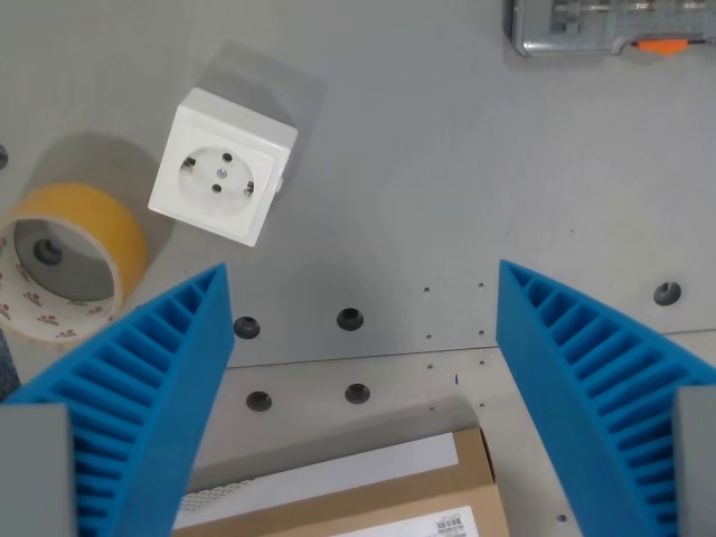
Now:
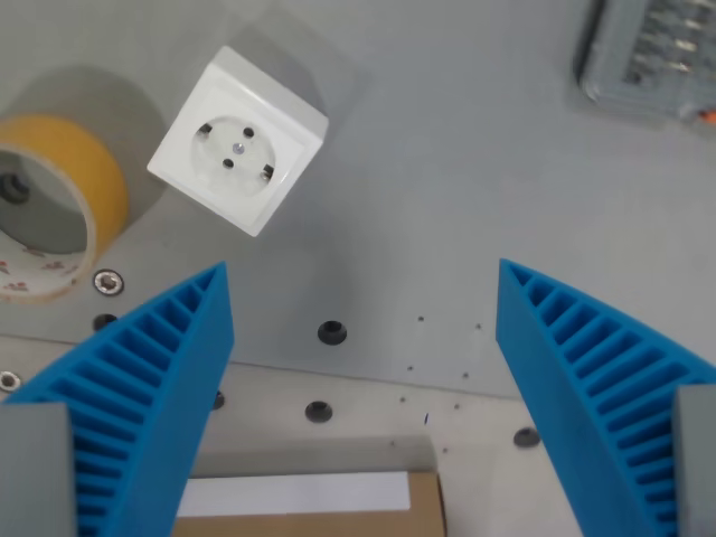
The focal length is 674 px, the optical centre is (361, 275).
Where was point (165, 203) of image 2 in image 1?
[177, 237]
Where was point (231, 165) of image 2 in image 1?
[219, 189]
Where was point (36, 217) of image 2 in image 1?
[72, 272]
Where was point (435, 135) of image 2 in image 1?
[396, 121]
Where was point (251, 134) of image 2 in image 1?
[229, 158]
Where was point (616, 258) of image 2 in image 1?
[593, 194]
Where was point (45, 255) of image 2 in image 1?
[87, 304]
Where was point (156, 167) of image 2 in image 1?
[155, 205]
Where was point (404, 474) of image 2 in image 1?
[449, 434]
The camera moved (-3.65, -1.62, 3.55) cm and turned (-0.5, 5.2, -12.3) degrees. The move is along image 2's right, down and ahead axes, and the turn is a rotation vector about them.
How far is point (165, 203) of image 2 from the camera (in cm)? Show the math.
Match in image 1: (177, 237)
Lens distortion: small
Corrected for the turn = (177, 237) rotated by (0.5, -5.2, 12.3) degrees = (123, 184)
Disparity in x = 123 - 165 = -42 px
Pixels from centre = 123 - 361 = -238 px
Depth = (focal length × move right - pixels from centre × move ahead) / disparity = (674 × (-3.65) - (-238) × 3.55) / (-42) = (-2460.1 - (-844.9)) / (-42) = -1615.2 / (-42) = 38.5 cm
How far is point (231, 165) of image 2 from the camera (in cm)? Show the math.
Match in image 1: (219, 189)
Lens distortion: small
Corrected for the turn = (219, 189) rotated by (0.5, -5.2, 12.3) degrees = (177, 145)
Disparity in x = 177 - 231 = -54 px
Pixels from centre = 177 - 361 = -184 px
Depth = (focal length × move right - pixels from centre × move ahead) / disparity = (674 × (-3.65) - (-184) × 3.55) / (-54) = (-2460.1 - (-653.2)) / (-54) = -1806.9 / (-54) = 33.5 cm
